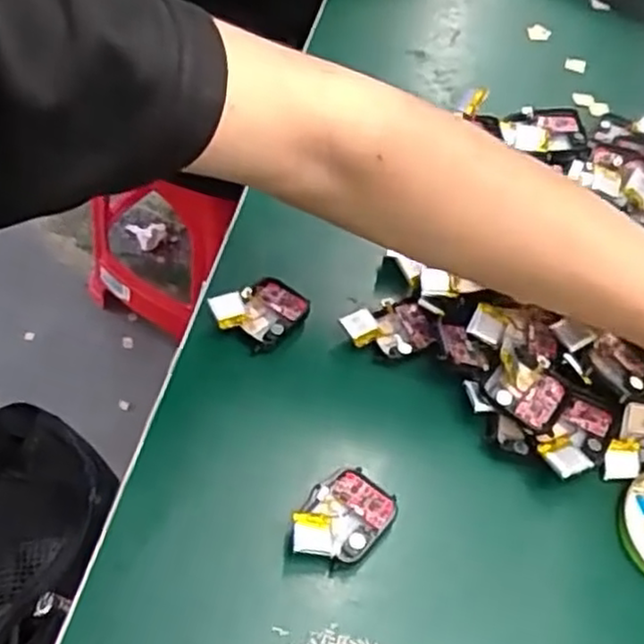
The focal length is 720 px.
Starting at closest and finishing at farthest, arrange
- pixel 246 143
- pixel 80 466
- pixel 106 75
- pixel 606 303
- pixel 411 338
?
pixel 106 75
pixel 246 143
pixel 606 303
pixel 411 338
pixel 80 466

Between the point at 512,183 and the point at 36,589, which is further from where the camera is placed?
the point at 36,589

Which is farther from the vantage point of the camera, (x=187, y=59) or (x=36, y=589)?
(x=36, y=589)

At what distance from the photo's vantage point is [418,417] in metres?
0.393

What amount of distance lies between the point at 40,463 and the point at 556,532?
0.329 m

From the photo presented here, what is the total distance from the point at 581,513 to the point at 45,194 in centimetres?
30.0

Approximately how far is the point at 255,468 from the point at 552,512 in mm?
155

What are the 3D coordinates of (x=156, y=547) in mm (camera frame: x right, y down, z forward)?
(-78, 106, 330)

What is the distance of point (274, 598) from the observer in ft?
1.067

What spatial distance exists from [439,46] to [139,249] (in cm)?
88.1

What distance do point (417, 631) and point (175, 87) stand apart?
256mm

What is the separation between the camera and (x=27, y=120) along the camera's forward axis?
248 mm

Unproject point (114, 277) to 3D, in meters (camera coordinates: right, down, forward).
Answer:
(-0.345, -0.074, 1.185)

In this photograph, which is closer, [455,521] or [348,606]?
[348,606]

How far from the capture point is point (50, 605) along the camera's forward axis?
1.208 ft

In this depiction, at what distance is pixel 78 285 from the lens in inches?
51.13

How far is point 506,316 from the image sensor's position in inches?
15.94

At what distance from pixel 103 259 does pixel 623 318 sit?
0.996 metres

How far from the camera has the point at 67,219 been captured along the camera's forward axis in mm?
1340

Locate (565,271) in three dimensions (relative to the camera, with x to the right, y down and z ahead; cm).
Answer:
(11.2, -2.3, 33.6)

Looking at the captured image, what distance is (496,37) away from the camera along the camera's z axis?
630mm

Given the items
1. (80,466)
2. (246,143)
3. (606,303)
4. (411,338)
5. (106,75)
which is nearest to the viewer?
(106,75)

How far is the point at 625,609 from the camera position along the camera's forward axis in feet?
1.129
